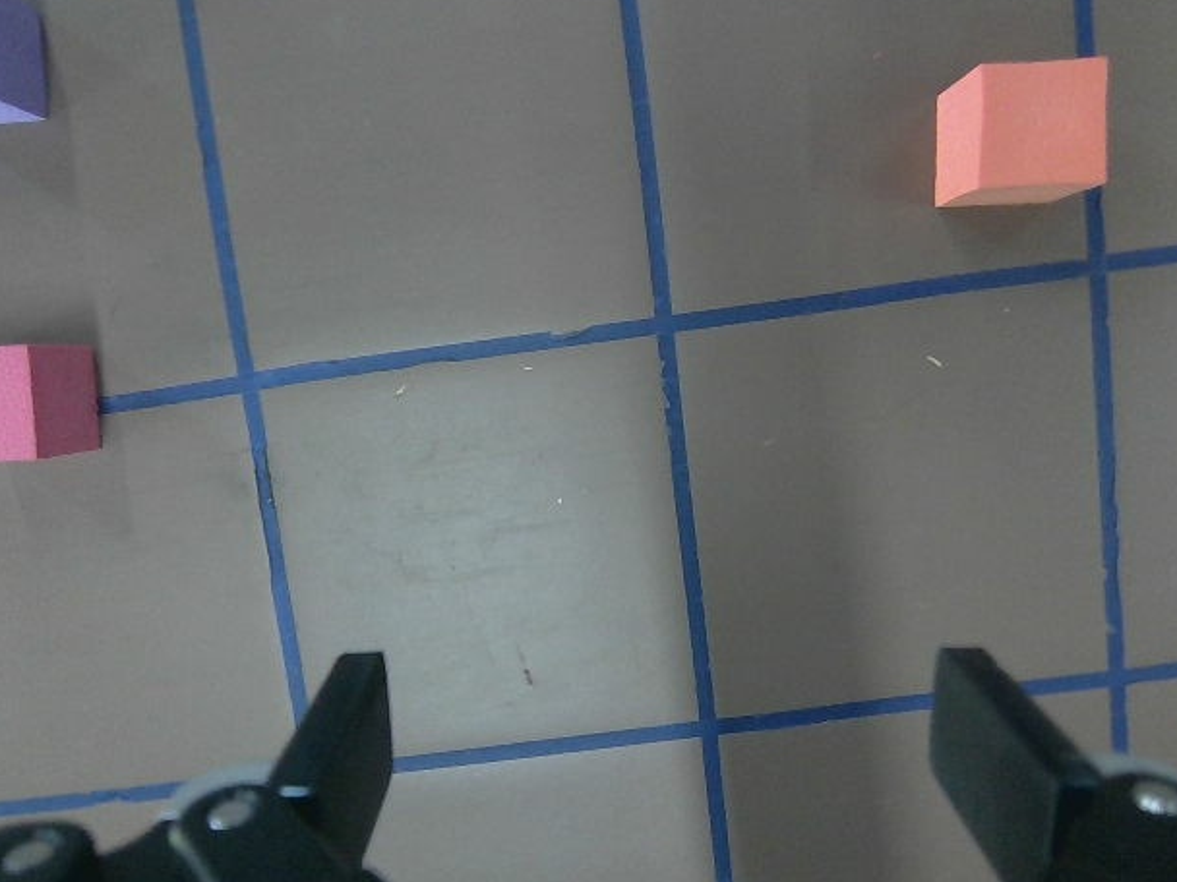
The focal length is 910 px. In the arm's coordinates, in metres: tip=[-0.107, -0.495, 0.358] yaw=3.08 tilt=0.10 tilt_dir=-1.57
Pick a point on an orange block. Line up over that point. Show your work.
Orange block: at (1019, 126)
Going straight down, the gripper lands at: (634, 449)
Gap right in the picture ≈ 0.184 m
Gap up in the picture ≈ 0.160 m
Picture right, in the arm's axes = (cos(yaw), sin(yaw)) = (cos(3.08), sin(3.08)) = (-0.998, 0.062)
Picture up, in the arm's axes = (-sin(yaw), cos(yaw)) = (-0.062, -0.998)
Move = gap right × picture right + gap up × picture up = 0.184 × (-0.998, 0.062) + 0.160 × (-0.062, -0.998) = (-0.194, -0.148) m
Goal = tip + move = (-0.107, -0.495) + (-0.194, -0.148) = (-0.301, -0.643) m
Length of the move = √((-0.194)² + (-0.148)²) = 0.244 m
Lined up before the move (within 0.02 m)? 0.244 ≥ 0.02, so no
